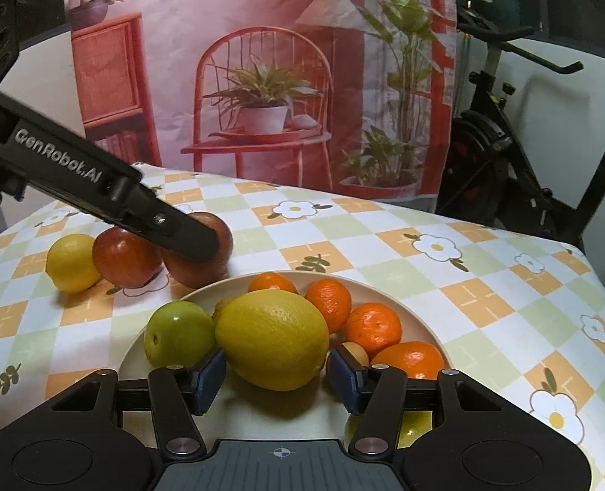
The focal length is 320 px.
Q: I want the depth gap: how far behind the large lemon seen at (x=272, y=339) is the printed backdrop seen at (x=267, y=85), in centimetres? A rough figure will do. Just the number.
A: 72
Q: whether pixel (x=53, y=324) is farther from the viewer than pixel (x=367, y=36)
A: nope
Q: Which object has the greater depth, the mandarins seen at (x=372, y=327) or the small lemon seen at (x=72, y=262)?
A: small lemon
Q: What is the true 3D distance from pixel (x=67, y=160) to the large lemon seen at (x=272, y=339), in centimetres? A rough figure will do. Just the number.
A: 10
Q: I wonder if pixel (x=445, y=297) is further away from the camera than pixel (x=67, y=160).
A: yep
